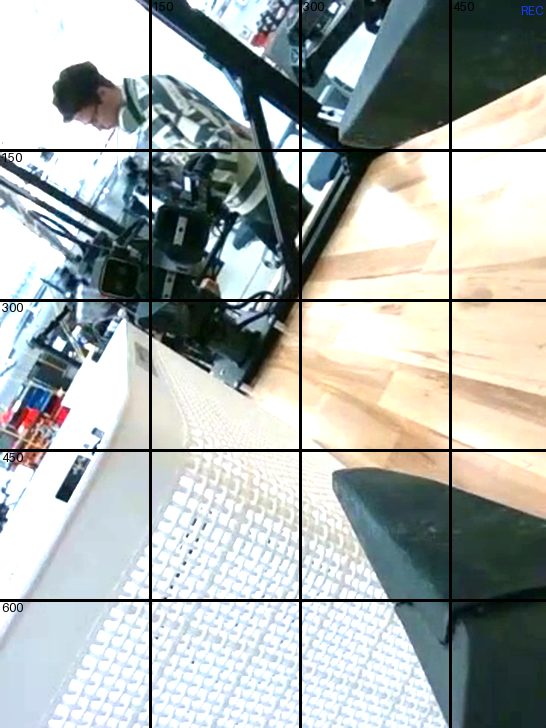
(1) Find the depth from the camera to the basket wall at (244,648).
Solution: 0.166 m
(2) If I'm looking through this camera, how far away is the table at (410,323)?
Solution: 0.451 m
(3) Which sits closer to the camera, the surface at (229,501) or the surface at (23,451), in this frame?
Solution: The surface at (229,501)
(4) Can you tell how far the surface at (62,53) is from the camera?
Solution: 4.091 m
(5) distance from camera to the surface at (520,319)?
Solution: 0.332 m
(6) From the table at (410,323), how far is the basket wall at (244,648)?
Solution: 0.342 m
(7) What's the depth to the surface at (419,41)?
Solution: 0.074 m
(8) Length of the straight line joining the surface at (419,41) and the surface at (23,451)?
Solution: 4.498 m
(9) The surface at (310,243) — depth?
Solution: 0.775 m
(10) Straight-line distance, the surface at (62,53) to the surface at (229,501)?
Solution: 5.104 m
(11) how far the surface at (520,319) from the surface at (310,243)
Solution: 0.484 m
